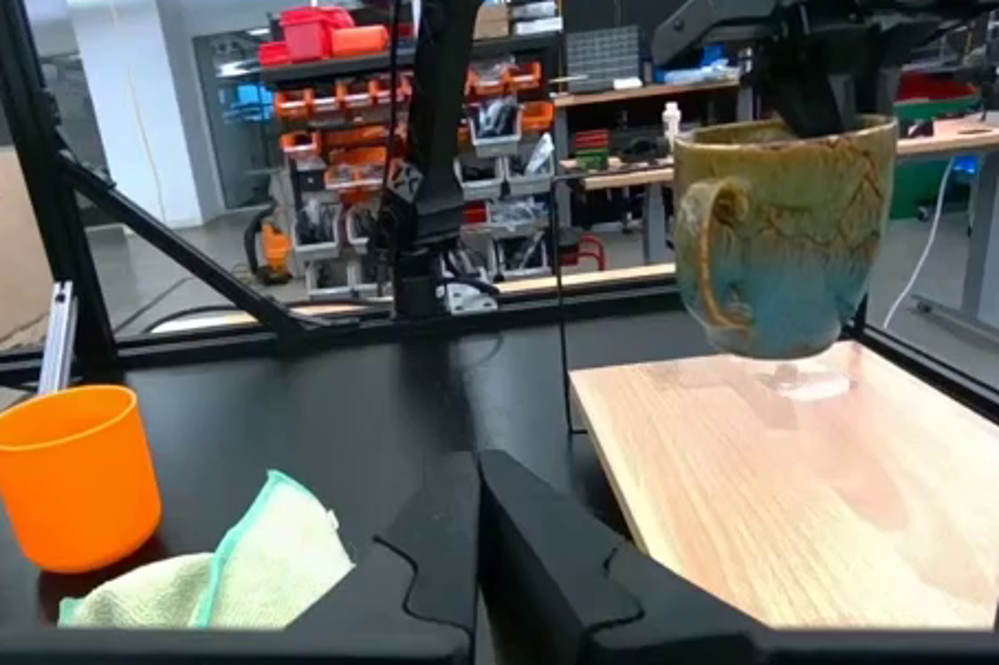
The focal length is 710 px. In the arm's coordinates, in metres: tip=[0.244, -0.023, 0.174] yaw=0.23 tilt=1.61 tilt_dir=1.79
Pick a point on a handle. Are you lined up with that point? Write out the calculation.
Handle: at (700, 227)
Spot straight below the gripper: below the image
Gap right in the image ≈ 0.134 m
Gap up in the image ≈ 0.253 m
Image right, in the arm's axes = (cos(yaw), sin(yaw)) = (cos(0.23), sin(0.23)) = (0.974, 0.228)
Image up, in the arm's axes = (-sin(yaw), cos(yaw)) = (-0.228, 0.974)
Move = gap right · image right + gap up · image up = 0.134 · (0.974, 0.228) + 0.253 · (-0.228, 0.974) = (0.073, 0.277) m
New position = tip + move = (0.244, -0.023) + (0.073, 0.277) = (0.317, 0.254) m
Distance to move = √(0.073² + 0.277²) = 0.286 m
Lined up (within 0.02 m)? 0.286 ≥ 0.02, so no
